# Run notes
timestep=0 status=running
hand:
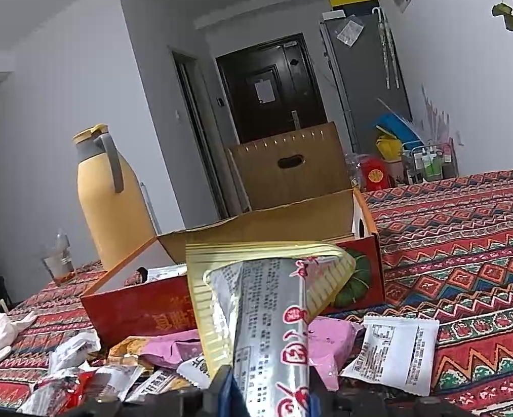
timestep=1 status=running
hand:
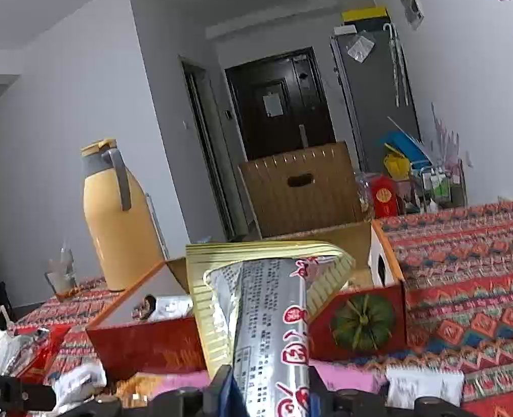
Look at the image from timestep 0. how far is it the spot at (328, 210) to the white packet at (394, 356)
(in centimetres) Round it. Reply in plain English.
Straight-line distance, the spot at (328, 210) to the white packet at (394, 356): 32 centimetres.

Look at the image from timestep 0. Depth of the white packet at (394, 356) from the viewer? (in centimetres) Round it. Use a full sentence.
The distance from the camera to the white packet at (394, 356) is 24 centimetres.

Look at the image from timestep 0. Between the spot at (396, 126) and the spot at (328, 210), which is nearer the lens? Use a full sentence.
Measured from the camera, the closer of the spot at (328, 210) and the spot at (396, 126) is the spot at (328, 210).

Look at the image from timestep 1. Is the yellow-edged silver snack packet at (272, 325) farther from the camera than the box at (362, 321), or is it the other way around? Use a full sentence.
For the yellow-edged silver snack packet at (272, 325) versus the box at (362, 321), the deeper object is the box.

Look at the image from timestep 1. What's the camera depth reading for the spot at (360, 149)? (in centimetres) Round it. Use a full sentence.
The distance from the camera to the spot at (360, 149) is 308 centimetres.

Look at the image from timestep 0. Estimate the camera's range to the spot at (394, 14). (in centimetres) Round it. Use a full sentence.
The spot at (394, 14) lies at roughly 248 centimetres from the camera.

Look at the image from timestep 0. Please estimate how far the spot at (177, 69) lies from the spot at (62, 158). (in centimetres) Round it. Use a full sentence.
The vector from the spot at (177, 69) to the spot at (62, 158) has a length of 143 centimetres.

